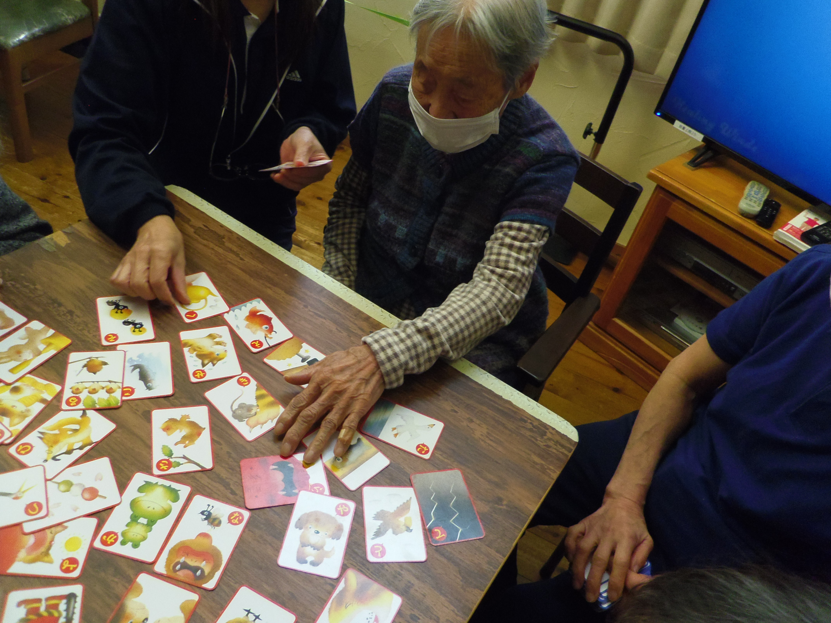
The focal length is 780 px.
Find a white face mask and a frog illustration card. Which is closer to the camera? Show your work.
White face mask: pixel (454, 127), depth ~ 110.5 cm
Frog illustration card: pixel (143, 518), depth ~ 81.8 cm
Comparison: 81.8 < 110.5
Closer to the camera: frog illustration card
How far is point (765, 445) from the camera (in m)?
0.997
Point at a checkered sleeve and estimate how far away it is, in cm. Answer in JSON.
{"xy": [465, 306], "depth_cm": 106.2}
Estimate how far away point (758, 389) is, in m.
1.017
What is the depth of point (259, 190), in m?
1.443
